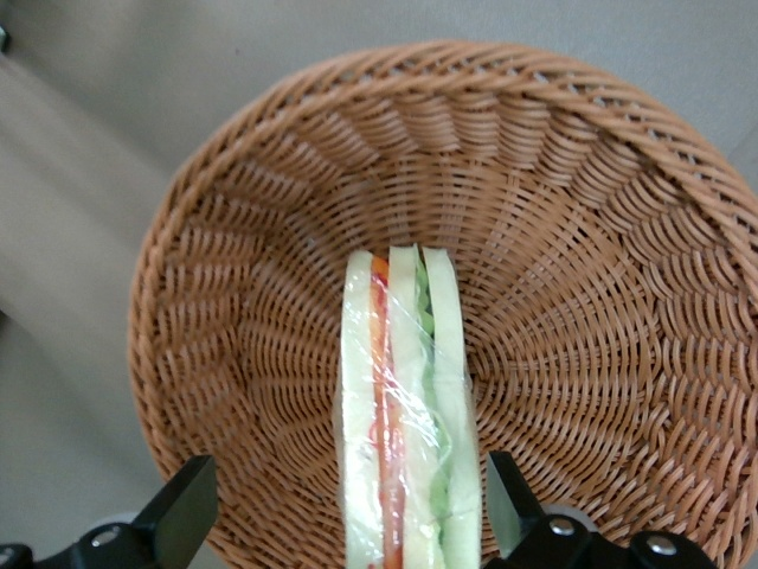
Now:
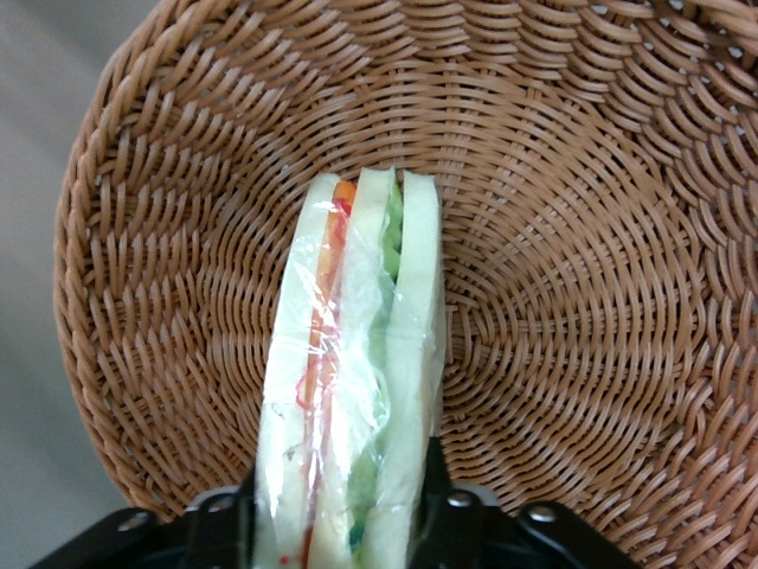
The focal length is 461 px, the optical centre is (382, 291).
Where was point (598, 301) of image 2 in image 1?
[573, 344]
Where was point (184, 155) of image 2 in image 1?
[229, 237]
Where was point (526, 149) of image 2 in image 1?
[509, 222]
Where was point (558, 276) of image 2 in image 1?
[539, 325]
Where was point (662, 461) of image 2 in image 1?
[633, 471]
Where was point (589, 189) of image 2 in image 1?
[560, 255]
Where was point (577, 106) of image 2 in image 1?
[548, 188]
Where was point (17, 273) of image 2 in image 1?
[79, 328]
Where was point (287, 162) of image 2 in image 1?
[312, 237]
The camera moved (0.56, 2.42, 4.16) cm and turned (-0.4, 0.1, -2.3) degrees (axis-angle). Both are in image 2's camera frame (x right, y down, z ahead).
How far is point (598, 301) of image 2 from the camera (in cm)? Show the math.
Match in image 1: (573, 344)
Lens distortion: small
Corrected for the turn = (573, 344) rotated by (0.4, -0.1, 2.3) degrees = (570, 348)
Parallax in y = 348 - 301 = 47 px
Pixels from centre = 348 - 291 = 57 px
Depth = (focal length × move down - pixels from centre × move ahead) / parallax = (461 × 2.42 - 57 × 4.16) / 47 = (1115.62 - 237.12) / 47 = 878.5 / 47 = 18.7 cm
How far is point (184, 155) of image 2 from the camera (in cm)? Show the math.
Match in image 1: (229, 237)
Lens distortion: small
Corrected for the turn = (229, 237) rotated by (0.4, -0.1, 2.3) degrees = (230, 228)
Parallax in y = 228 - 155 = 73 px
Pixels from centre = 228 - 291 = -63 px
Depth = (focal length × move down - pixels from centre × move ahead) / parallax = (461 × 2.42 - (-63) × 4.16) / 73 = (1115.62 - (-262.08)) / 73 = 1377.7 / 73 = 18.9 cm
